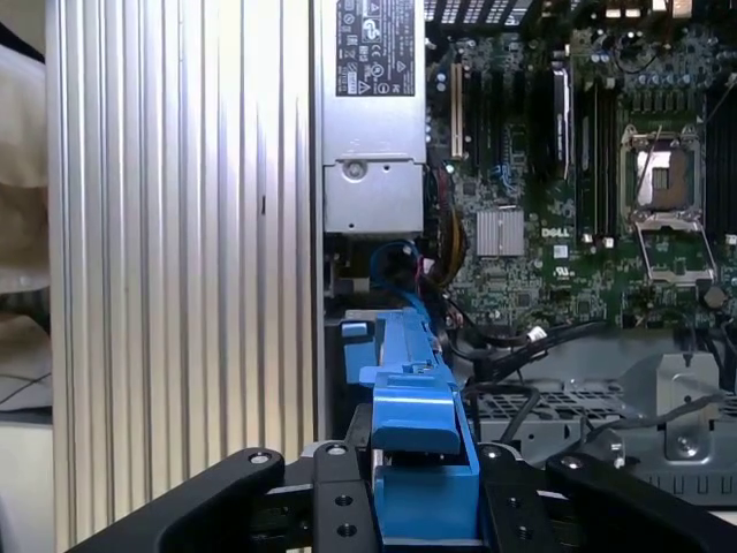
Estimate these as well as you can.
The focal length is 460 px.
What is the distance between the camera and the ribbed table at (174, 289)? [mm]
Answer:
452 mm.
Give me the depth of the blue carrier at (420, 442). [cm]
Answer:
10.5 cm.
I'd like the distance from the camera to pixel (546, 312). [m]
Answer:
0.434 m.
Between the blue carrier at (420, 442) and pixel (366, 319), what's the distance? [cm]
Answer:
19.6 cm.
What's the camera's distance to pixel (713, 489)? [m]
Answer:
0.356 m.
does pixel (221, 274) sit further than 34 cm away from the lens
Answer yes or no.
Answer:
Yes.
